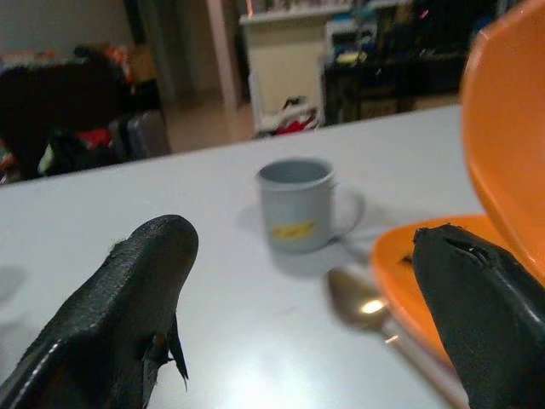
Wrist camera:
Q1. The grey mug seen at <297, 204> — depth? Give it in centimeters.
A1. 33.7 cm.

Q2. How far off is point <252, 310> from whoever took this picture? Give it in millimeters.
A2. 300 mm.

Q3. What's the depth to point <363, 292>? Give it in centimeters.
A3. 28.6 cm.

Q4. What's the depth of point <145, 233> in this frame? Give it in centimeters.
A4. 8.1 cm.

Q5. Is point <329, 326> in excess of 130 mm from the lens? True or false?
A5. True.

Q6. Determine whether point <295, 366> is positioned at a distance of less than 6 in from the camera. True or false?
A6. False.

